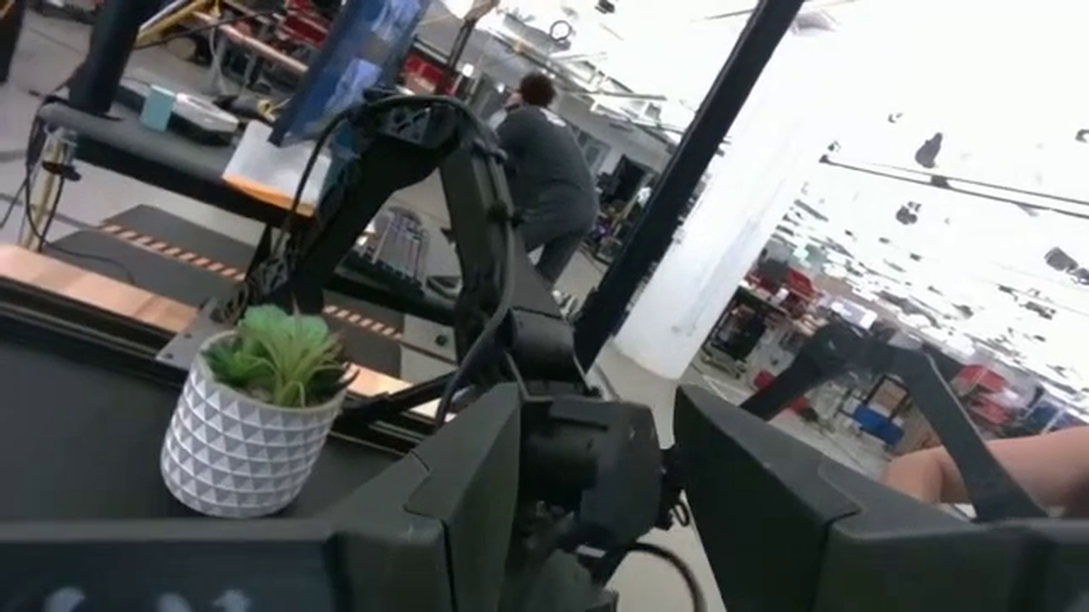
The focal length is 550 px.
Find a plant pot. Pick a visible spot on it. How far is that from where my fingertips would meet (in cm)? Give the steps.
Where the fingertips would meet: pixel (600, 407), depth: about 11.0 cm
Plant pot: pixel (244, 444), depth: about 45.3 cm
Forward = object depth - fingertip depth = 45.3 - 11.0 = 34.3 cm
Right of the fingertips: about -26.3 cm
Down from the fingertips: about 9.2 cm
Total distance = sqrt(forward^2 + right^2 + down^2) = sqrt(34.3^2 + (-26.3)^2 + 9.2^2) = 44.2 cm
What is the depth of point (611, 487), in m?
0.283
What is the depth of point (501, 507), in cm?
8.3
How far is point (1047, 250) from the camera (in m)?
3.870
